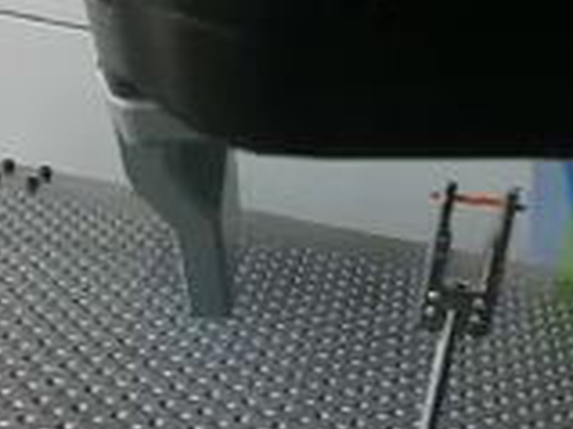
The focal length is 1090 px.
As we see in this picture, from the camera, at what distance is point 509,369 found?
67.2cm

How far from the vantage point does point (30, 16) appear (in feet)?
4.372

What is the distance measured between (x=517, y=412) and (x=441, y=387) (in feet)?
0.571

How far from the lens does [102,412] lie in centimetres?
55.2

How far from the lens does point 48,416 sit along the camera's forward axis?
0.545 metres

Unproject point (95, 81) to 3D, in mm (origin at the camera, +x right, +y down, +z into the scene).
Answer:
(-230, -161, 1344)

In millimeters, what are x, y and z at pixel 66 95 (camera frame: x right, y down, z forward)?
(-267, -144, 1355)

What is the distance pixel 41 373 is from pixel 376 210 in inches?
31.31

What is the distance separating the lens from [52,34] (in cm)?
133.3

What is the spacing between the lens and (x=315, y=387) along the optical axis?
0.611 metres

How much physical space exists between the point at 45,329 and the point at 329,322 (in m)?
0.179

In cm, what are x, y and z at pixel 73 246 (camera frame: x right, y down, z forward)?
(-14.4, 2.2, 75.1)

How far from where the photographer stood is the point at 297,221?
86.7 cm

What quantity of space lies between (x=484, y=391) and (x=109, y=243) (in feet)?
0.929

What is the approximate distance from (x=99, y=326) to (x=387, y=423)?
18.0cm

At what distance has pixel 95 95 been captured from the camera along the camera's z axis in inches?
53.10

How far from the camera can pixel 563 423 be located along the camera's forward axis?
613 millimetres
